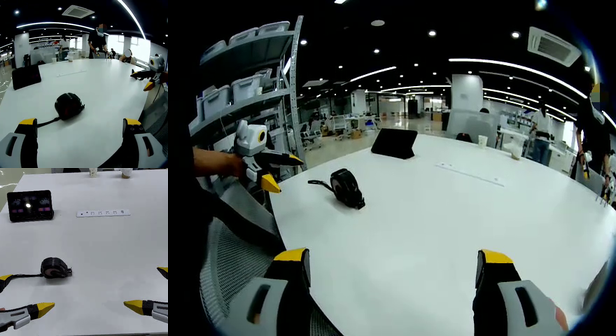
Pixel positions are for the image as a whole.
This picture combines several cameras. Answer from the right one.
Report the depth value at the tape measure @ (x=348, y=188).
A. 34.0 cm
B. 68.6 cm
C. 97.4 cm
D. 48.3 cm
A.
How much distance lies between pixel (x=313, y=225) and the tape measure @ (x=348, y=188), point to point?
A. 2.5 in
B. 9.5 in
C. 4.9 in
C.
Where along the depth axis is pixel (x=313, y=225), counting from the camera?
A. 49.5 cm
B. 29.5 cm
B.
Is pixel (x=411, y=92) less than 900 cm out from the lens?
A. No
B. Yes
B.
